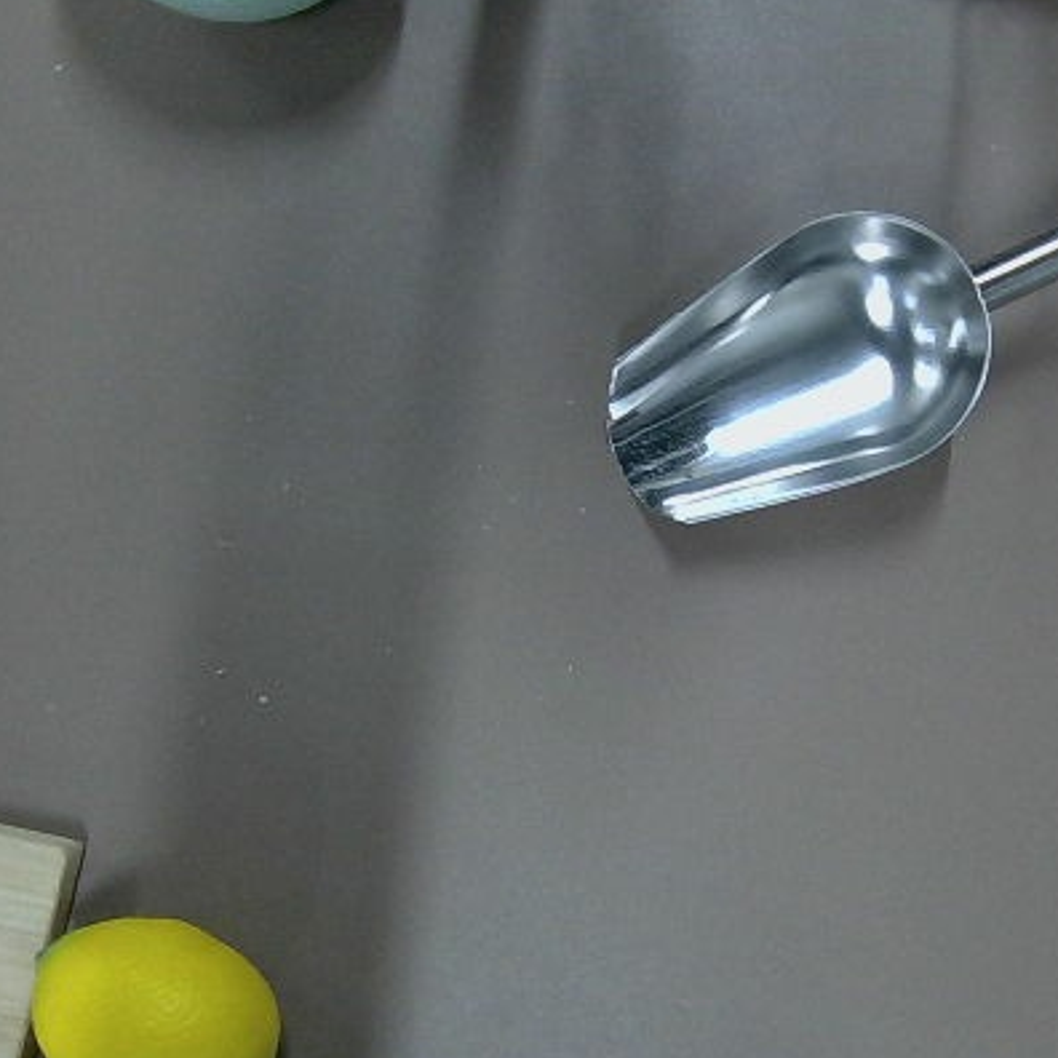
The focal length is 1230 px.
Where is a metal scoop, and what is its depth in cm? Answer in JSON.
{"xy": [834, 359], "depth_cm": 47.7}
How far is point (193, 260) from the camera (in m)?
0.487
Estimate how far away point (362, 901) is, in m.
0.478
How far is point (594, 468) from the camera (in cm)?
49.3
